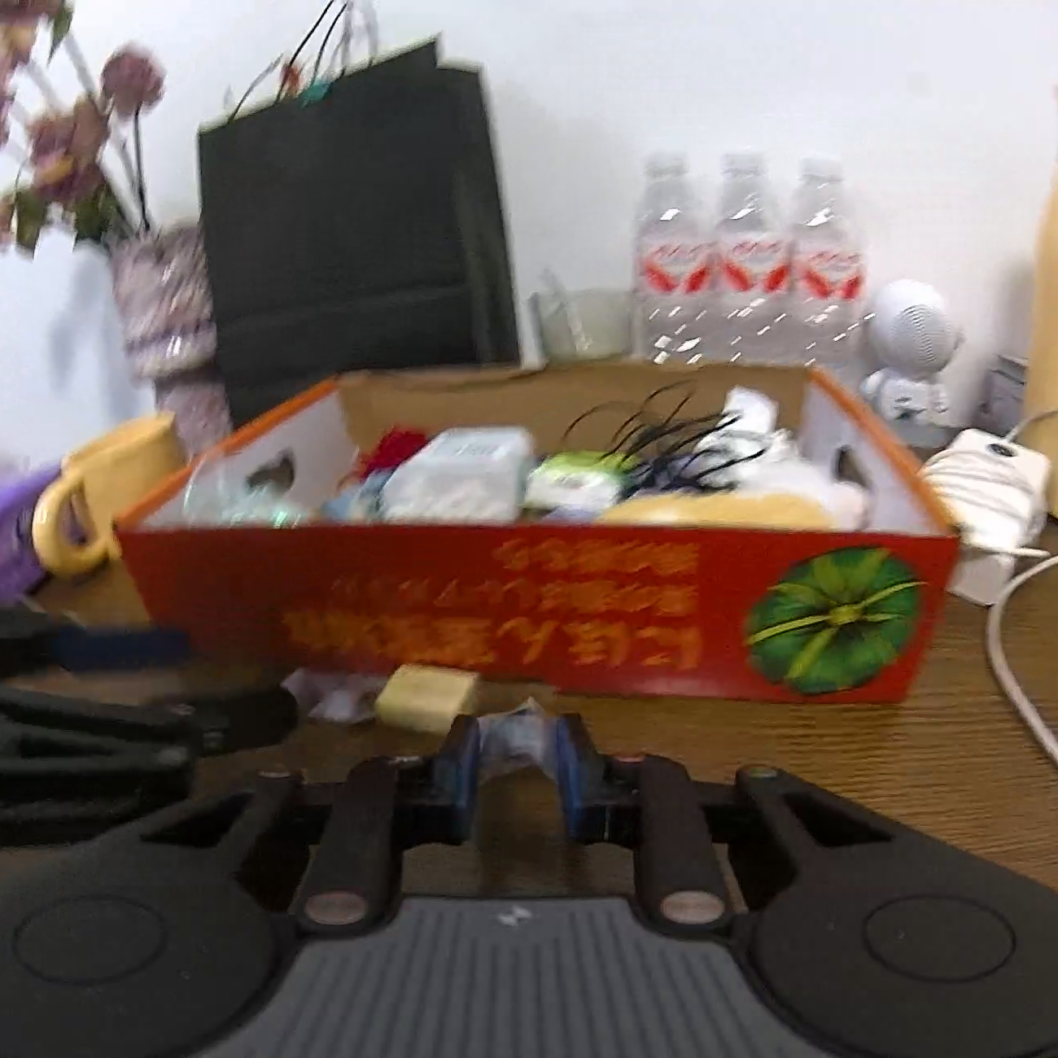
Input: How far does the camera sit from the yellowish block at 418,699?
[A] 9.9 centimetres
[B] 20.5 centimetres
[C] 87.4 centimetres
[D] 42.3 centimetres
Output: [B]
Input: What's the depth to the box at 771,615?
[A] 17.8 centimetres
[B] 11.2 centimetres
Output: [A]
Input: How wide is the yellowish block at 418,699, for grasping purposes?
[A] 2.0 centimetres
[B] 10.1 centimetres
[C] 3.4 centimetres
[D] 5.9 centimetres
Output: [C]
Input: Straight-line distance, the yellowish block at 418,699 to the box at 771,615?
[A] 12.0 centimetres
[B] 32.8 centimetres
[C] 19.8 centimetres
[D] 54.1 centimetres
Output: [A]
